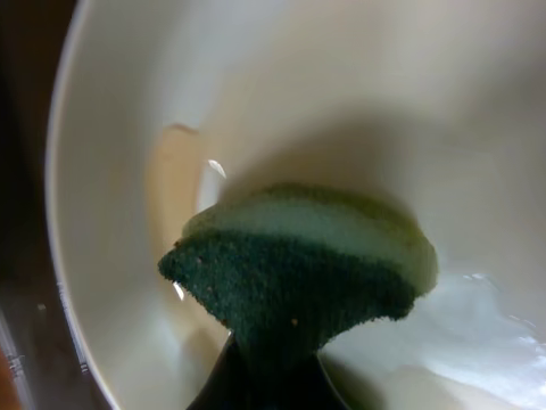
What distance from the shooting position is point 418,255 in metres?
0.078

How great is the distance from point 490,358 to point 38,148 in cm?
12.9

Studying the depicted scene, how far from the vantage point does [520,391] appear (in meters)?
0.086

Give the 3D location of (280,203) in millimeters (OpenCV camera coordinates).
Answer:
(2, 0, 78)

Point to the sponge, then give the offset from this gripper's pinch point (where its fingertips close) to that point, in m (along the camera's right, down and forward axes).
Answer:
(289,268), offset (0.004, -0.022, -0.025)

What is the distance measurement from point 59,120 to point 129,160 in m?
0.020

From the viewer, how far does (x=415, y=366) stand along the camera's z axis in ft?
0.300

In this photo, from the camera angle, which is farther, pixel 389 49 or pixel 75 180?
pixel 75 180

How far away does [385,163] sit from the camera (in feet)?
0.255

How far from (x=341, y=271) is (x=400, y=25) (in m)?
0.047

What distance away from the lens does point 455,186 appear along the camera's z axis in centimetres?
7.6

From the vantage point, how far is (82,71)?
0.086 meters

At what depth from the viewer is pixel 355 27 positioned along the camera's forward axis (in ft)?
0.230

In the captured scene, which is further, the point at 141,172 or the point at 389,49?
the point at 141,172

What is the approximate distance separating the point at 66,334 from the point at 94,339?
0.023 metres

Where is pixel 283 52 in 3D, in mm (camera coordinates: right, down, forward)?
(2, -31, 75)

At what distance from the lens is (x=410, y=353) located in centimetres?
9.0

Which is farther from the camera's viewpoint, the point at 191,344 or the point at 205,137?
the point at 191,344
